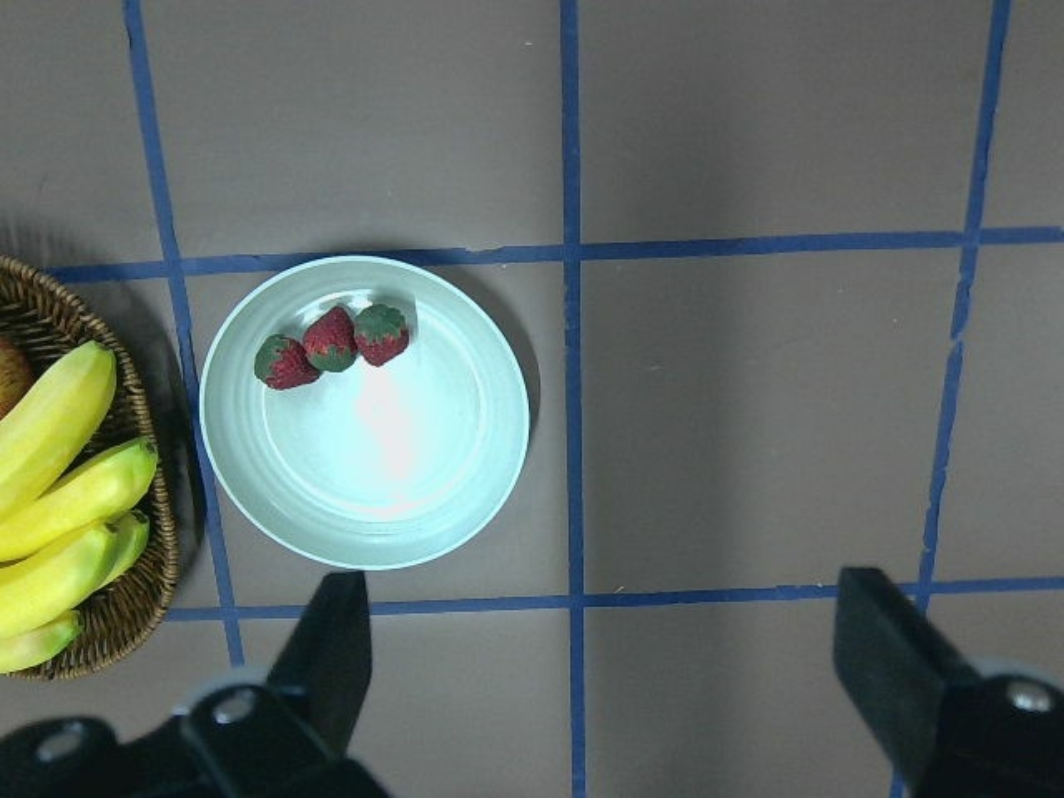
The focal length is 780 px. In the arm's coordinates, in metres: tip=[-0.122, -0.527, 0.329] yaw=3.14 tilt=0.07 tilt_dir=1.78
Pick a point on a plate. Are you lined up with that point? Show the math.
Plate: at (384, 482)
Spot straight below the gripper: (567, 314)
Offset right in the image ≈ -0.118 m
Offset up in the image ≈ -0.106 m
Image right, in the arm's axes = (cos(yaw), sin(yaw)) = (cos(3.14), sin(3.14)) = (-1.000, 0.002)
Image up, in the arm's axes = (-sin(yaw), cos(yaw)) = (-0.002, -1.000)
Move = offset right × image right + offset up × image up = -0.118 × (-1.000, 0.002) + (-0.106) × (-0.002, -1.000) = (0.118, 0.106) m
New position = tip + move = (-0.122, -0.527) + (0.118, 0.106) = (-0.004, -0.421) m
Distance to move = √(0.118² + 0.106²) = 0.159 m
Lined up (within 0.02 m)? 0.159 ≥ 0.02, so no
